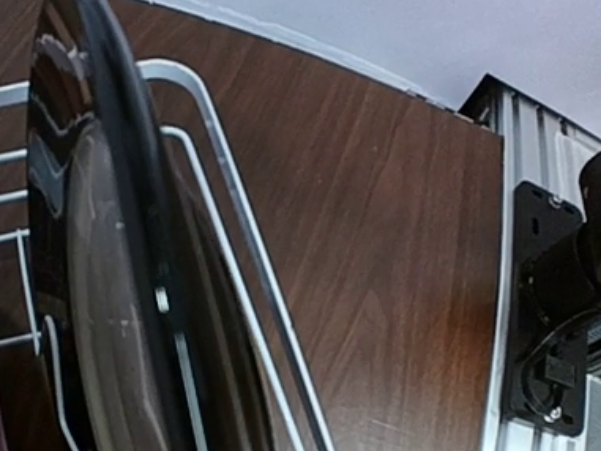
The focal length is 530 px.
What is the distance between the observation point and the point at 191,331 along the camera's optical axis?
6.0 cm

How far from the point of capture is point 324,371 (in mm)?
298

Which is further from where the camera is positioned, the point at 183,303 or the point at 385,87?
the point at 385,87

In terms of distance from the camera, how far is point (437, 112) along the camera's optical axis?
0.441m

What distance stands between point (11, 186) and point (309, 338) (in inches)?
8.19

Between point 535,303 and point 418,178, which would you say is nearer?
point 535,303

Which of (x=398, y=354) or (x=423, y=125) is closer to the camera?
(x=398, y=354)

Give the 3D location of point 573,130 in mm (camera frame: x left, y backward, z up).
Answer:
(-277, -490, 101)

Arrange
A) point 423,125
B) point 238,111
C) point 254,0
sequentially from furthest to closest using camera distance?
point 254,0, point 423,125, point 238,111

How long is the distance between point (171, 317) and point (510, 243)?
1.215ft

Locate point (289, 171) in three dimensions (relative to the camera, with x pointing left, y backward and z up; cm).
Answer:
(0.7, -36.6, 3.7)

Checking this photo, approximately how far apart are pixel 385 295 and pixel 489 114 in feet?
0.838

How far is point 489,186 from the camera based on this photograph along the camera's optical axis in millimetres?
413

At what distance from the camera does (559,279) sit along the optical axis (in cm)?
32.4

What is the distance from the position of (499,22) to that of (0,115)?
0.410 metres

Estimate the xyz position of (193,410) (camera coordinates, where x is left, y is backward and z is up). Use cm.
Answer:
(1.2, -5.8, -2.2)

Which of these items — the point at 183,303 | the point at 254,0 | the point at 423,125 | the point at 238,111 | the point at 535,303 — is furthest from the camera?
the point at 254,0

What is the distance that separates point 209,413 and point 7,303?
254 mm

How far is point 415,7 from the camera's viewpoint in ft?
1.447

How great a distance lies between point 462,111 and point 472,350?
277 mm

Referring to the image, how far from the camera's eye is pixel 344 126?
1.317 ft

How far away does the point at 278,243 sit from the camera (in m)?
0.333

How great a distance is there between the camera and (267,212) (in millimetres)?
343
